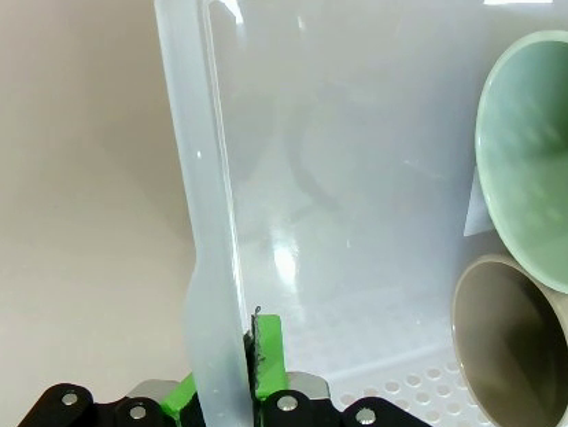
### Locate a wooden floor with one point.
I can't see the wooden floor here.

### Estimate the camera's range to the basket floor @ 346,165.
20.0 centimetres

### Is it more than 10 centimetres from the camera to the point at 169,352? Answer yes or no.
Yes

### If you stretched a string from the point at 113,143 straight to the point at 486,45, how long would it be?
17.4 centimetres

